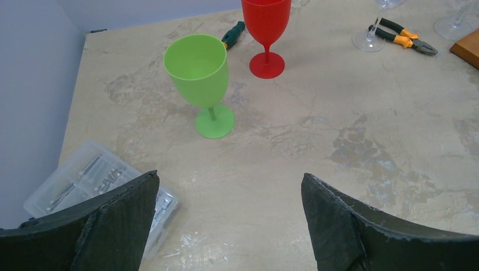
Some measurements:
The distance from the green-handled screwdriver at (230, 38) to the pliers at (408, 39) is 37 cm.
The true width of the green goblet at (195, 62) is 7 cm.
Out of the red goblet at (265, 12) and the pliers at (408, 39), the one further from the camera is the pliers.
